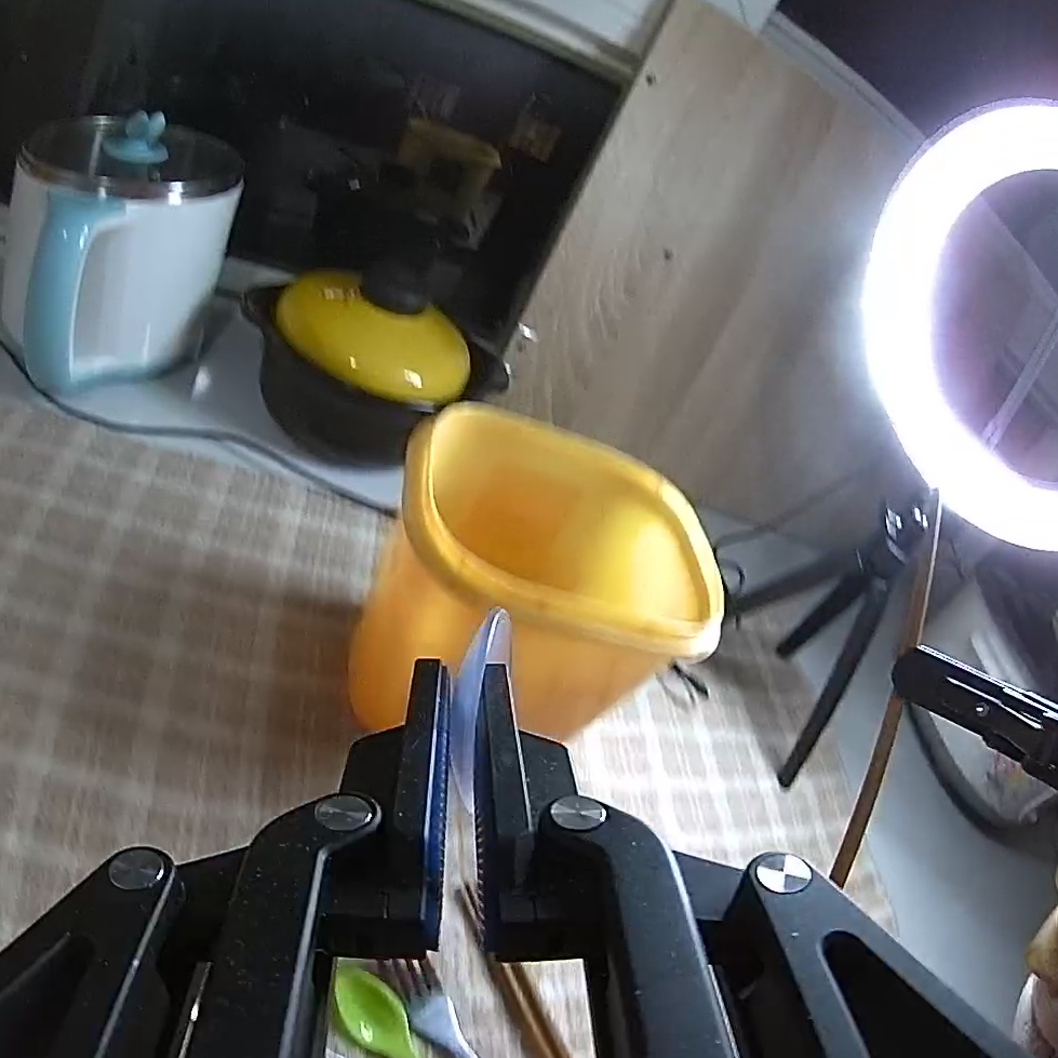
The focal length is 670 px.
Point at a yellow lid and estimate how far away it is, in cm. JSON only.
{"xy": [389, 355], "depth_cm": 41.7}
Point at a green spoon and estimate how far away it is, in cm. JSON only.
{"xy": [372, 1013], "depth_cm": 21.3}
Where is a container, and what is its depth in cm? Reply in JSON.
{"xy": [534, 520], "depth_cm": 34.2}
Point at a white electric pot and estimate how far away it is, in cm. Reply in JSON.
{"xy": [119, 208], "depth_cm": 32.6}
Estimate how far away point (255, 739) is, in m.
0.29
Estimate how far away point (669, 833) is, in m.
0.34
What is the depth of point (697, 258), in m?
0.49
